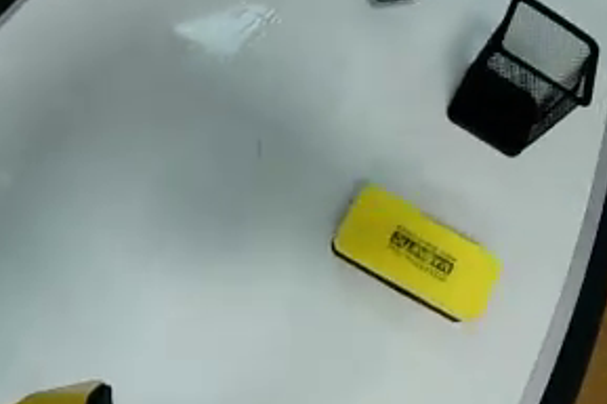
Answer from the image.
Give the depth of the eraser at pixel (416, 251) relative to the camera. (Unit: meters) about 0.285 meters
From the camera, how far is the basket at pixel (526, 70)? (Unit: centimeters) about 26.8 centimeters
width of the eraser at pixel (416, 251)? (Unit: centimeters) about 5.2 centimeters
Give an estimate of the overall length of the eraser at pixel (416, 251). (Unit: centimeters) about 11.2 centimeters
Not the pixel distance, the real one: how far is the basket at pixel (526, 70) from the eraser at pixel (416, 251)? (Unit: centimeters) about 13.9 centimeters
